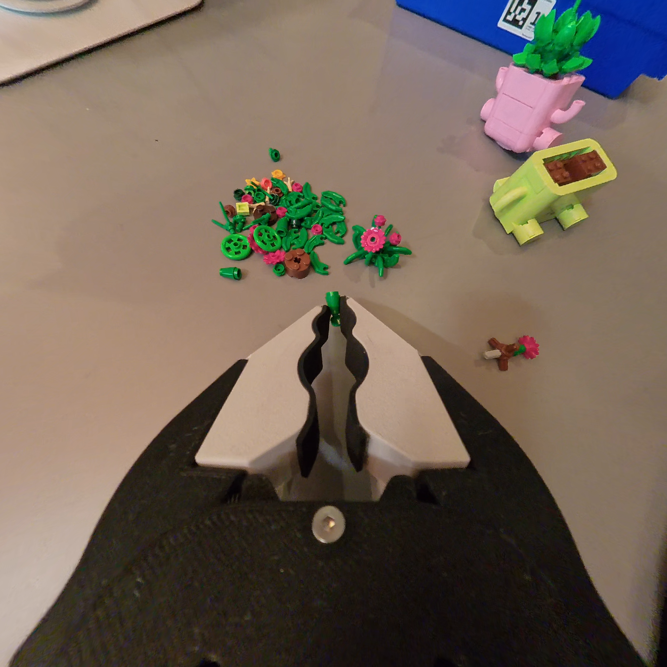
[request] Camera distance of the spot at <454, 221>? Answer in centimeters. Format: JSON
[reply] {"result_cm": 21.6}
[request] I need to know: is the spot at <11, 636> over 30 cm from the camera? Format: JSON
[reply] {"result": false}
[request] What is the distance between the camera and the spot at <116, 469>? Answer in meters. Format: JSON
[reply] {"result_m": 0.132}
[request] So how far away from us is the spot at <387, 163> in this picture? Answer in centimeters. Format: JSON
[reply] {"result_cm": 22.8}
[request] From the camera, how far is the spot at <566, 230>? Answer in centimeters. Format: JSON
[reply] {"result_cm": 22.9}
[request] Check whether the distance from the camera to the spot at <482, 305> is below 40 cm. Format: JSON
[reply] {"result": true}
